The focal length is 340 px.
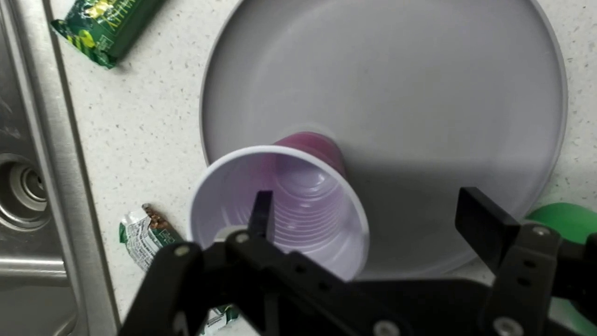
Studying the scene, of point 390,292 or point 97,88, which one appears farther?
point 97,88

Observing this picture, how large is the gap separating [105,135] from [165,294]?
25.7 cm

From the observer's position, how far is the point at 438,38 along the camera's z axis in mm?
244

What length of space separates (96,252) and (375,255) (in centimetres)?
26.3

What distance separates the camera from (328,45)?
25.3cm

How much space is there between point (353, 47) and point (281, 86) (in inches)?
2.41

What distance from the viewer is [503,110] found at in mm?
251

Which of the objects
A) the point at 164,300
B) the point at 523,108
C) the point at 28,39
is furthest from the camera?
the point at 28,39

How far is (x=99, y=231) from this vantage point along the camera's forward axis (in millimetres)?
324

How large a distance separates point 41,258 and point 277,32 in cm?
47.4

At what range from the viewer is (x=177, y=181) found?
0.986 ft

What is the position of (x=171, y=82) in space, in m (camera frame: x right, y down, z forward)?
(-0.106, -0.067, 0.277)

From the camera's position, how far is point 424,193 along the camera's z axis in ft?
0.901

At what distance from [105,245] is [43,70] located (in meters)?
0.165

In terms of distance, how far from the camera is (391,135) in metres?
0.266

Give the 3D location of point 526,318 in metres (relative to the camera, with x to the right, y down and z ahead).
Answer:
(0.046, 0.032, 0.070)

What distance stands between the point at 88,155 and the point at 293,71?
0.199m

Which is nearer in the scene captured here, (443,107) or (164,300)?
(164,300)

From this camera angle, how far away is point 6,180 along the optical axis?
19.65 inches

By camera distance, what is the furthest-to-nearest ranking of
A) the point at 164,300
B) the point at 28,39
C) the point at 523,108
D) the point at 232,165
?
the point at 28,39
the point at 523,108
the point at 232,165
the point at 164,300

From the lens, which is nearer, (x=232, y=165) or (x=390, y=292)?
(x=390, y=292)

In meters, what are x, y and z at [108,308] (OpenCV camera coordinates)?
(-0.196, 0.147, 0.346)

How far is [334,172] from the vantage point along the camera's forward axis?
0.497 ft
